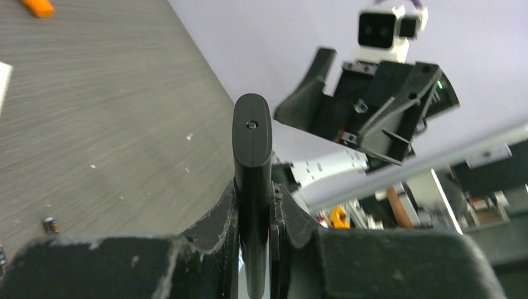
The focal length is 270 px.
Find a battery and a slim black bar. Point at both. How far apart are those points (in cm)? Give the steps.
Battery: at (48, 222), depth ≈ 31.8 cm
Slim black bar: at (251, 118), depth ≈ 9.8 cm
Difference in the image plane ≈ 27.1 cm
Depth difference = 31.8 - 9.8 = 22.0 cm
Distance = sqrt(difference in the image plane^2 + depth difference^2) = sqrt(27.1^2 + 22.0^2) = 34.9 cm
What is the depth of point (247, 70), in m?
0.84
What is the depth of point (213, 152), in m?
0.66
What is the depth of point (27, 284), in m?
0.03
